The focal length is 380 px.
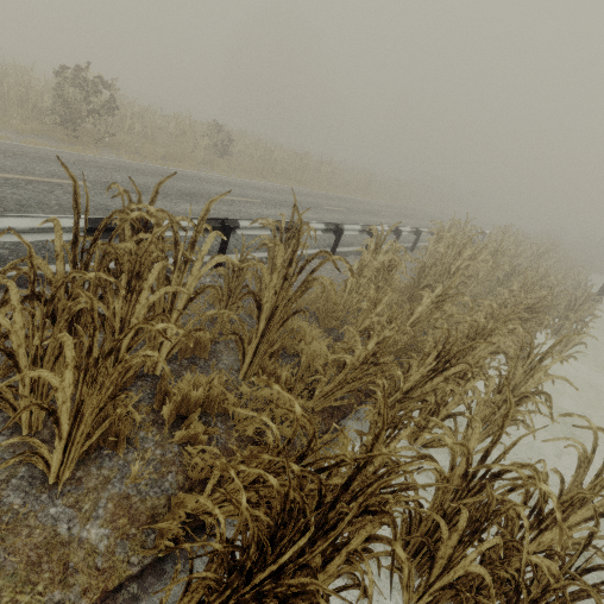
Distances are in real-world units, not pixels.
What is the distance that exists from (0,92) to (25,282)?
41.7ft

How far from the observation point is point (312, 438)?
7.01ft

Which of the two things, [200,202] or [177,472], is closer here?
[177,472]

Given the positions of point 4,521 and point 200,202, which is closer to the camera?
point 4,521

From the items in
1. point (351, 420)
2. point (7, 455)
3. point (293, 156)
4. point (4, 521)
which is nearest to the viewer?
point (4, 521)

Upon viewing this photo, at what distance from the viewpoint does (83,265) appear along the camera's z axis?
2.78 metres

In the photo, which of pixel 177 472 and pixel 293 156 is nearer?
pixel 177 472

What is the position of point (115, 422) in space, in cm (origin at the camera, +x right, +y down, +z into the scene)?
(-146, 93, 290)

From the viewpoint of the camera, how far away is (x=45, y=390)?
9.16ft

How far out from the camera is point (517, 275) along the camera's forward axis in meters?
11.5

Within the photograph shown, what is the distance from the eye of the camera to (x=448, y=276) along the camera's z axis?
8.53 metres

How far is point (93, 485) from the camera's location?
2754 mm

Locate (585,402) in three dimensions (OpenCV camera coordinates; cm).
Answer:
(627, 221, 902)

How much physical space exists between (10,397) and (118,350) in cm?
86

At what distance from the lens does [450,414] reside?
4637mm

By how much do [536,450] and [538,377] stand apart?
5.41ft

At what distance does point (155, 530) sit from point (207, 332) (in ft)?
5.91

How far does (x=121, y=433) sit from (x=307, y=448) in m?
1.60

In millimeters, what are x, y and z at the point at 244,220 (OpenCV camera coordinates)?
(-1135, -1582, 7210)

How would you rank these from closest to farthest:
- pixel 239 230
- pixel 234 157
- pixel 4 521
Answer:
pixel 4 521 < pixel 239 230 < pixel 234 157

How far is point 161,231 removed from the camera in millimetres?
2872

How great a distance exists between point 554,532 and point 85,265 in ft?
12.4

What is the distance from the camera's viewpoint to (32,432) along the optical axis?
108 inches
